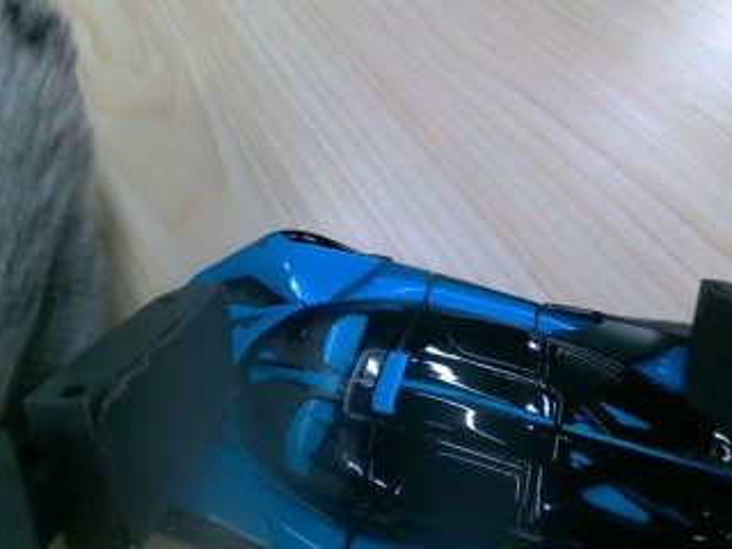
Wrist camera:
Measured in 3D, the distance from the spot at pixel (410, 65) to the spot at pixel (158, 328) is 15 centimeters.
The spot at pixel (227, 216) is at a depth of 15 centimeters.
From the lens, the spot at pixel (158, 328) is about 7 centimeters away.
Of the spot at pixel (207, 248) and the spot at pixel (694, 481), the one nearer the lens is the spot at pixel (694, 481).
The spot at pixel (442, 454) is at a depth of 8 centimeters.
Comparing the spot at pixel (410, 65) with the spot at pixel (172, 282), the nearer to the camera is the spot at pixel (172, 282).
